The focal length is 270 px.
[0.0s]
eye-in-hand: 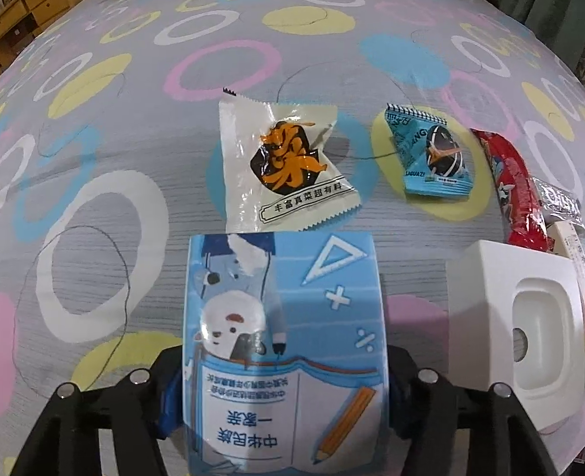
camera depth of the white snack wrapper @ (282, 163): 5.1 in.
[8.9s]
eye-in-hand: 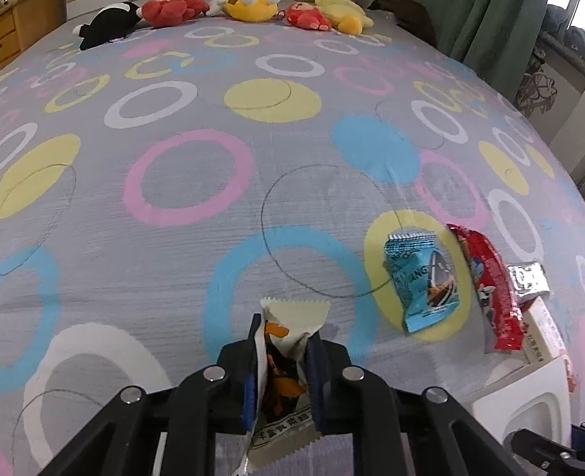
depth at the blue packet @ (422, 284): 5.6 in.
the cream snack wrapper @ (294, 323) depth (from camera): 4.1 in.
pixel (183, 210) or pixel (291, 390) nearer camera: Pixel (291, 390).
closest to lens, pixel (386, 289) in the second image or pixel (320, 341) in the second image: Pixel (320, 341) in the second image.
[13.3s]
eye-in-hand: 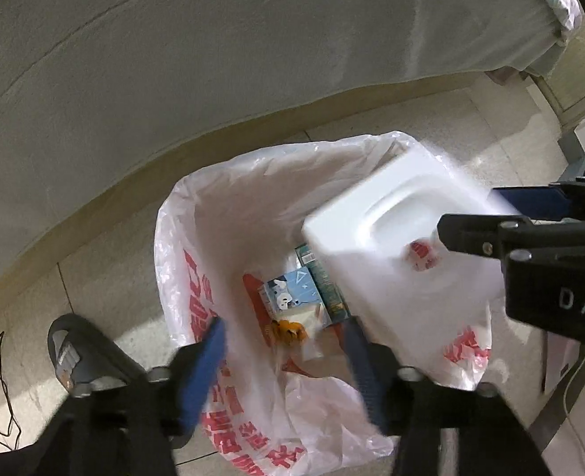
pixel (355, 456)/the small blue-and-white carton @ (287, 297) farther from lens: The small blue-and-white carton @ (287, 297).
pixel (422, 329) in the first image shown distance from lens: 4.6 in.
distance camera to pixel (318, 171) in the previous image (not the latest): 8.4 in.
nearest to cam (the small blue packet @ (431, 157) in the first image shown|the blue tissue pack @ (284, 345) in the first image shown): The blue tissue pack.
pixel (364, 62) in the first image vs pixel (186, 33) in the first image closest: Pixel (364, 62) in the first image.
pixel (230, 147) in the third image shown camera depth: 14.9 in.
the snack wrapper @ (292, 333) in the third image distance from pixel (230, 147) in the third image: 10.7 in.
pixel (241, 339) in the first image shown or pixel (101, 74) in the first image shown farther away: Pixel (101, 74) in the first image shown.
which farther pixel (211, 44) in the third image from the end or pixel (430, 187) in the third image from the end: Pixel (211, 44) in the third image from the end.
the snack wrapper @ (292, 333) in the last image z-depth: 12.6 in.
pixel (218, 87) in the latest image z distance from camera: 6.1 in.
